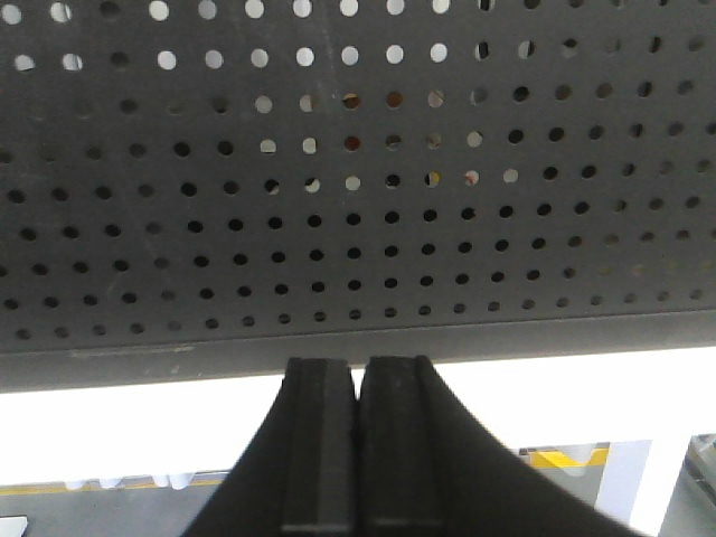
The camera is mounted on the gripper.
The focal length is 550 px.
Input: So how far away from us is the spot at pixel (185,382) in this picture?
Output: About 26.0cm from the camera.
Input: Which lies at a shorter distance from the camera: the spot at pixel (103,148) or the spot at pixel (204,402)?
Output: The spot at pixel (103,148).
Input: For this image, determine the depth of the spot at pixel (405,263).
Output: Estimated at 24.4cm.
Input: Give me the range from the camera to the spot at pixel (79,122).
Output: I'd estimate 20.6cm.
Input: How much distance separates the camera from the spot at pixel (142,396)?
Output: Looks like 25.5cm.
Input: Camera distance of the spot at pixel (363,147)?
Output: That's 21.8cm.
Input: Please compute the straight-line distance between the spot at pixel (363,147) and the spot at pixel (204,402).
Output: roughly 13.6cm
